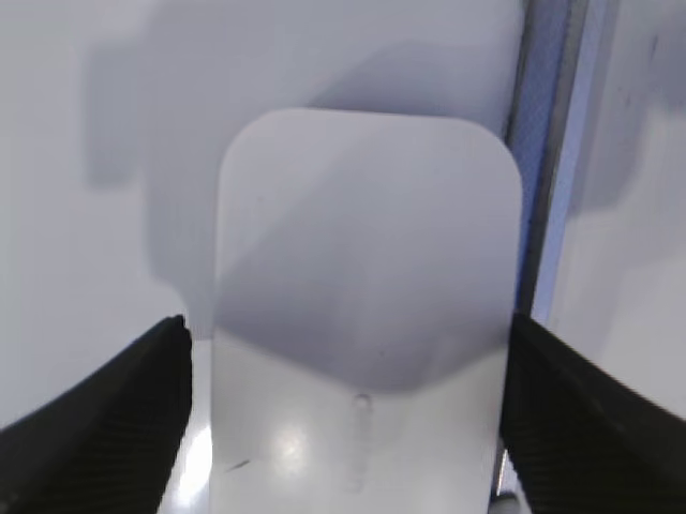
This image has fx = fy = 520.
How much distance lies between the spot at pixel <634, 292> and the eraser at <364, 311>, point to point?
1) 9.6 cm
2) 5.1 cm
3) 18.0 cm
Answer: 1
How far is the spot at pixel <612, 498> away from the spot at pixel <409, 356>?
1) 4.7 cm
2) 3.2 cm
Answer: 1
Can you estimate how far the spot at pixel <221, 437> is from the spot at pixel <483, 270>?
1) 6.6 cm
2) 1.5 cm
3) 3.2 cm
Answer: 1
